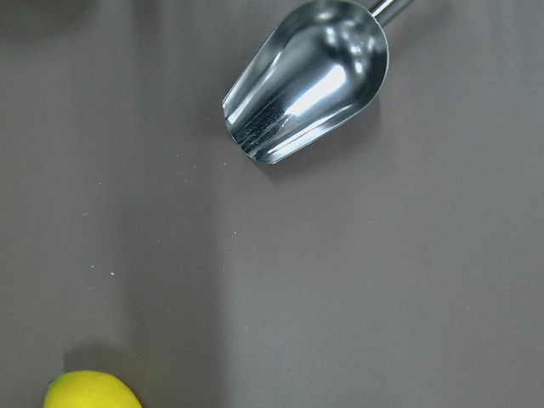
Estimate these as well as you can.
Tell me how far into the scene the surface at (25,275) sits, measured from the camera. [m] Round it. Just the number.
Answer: 0.36
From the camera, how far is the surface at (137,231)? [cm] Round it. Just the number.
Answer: 36
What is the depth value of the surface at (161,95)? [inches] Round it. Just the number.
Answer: 14
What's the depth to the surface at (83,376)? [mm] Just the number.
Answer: 328
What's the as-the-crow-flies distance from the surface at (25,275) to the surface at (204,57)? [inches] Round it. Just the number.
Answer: 10
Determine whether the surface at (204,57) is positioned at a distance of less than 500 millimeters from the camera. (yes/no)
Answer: Yes.
